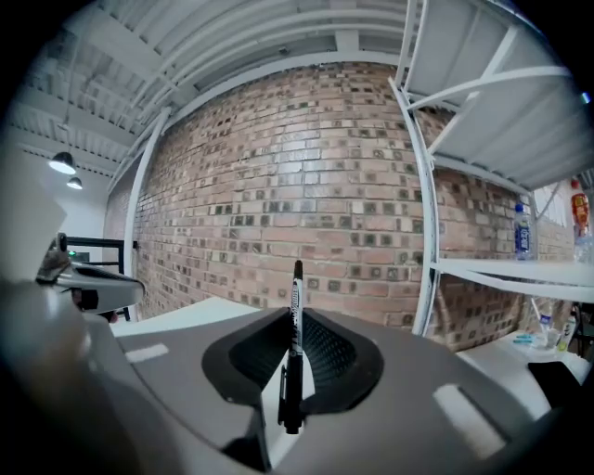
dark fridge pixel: Not in view.
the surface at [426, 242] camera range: 396 millimeters.
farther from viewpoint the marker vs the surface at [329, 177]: The surface at [329, 177].
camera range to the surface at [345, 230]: 513 millimeters.
